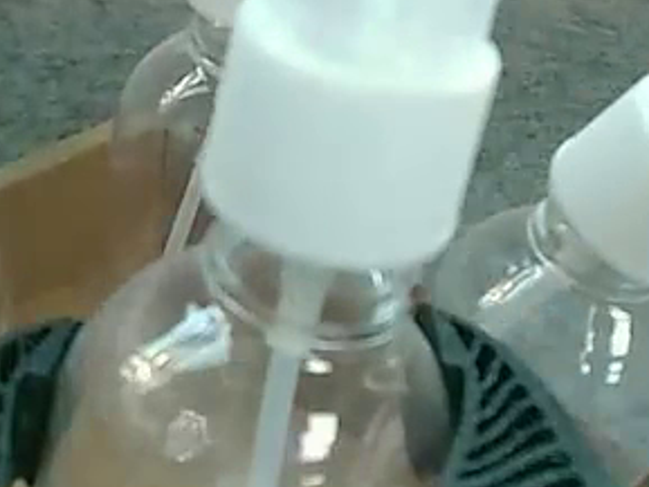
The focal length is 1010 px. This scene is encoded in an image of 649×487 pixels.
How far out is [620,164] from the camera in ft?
0.410

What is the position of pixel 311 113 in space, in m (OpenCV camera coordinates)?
(-0.001, -0.011, 0.084)

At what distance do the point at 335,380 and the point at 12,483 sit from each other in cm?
3.2

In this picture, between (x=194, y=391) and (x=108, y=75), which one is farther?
(x=108, y=75)

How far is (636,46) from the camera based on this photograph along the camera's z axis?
0.385 metres

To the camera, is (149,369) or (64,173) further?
(64,173)

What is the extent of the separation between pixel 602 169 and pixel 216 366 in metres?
0.056

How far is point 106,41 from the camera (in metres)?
0.321

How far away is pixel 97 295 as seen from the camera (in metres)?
0.245

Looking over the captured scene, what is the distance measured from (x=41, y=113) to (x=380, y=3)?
0.230 meters

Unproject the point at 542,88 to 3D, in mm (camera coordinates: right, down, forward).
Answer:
(74, -53, 352)

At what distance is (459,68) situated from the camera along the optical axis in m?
0.084

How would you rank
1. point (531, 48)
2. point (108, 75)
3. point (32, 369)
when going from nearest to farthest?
point (32, 369), point (108, 75), point (531, 48)

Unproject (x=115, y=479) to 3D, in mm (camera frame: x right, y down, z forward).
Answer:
(-20, 23, 99)

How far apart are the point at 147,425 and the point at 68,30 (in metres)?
0.250

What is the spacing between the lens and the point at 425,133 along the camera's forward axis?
85mm

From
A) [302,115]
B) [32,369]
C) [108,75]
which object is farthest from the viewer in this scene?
[108,75]

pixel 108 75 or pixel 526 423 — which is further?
pixel 108 75

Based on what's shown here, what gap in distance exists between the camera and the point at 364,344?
0.330 feet

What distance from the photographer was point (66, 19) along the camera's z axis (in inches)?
12.85

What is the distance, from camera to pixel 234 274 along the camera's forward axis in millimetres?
98
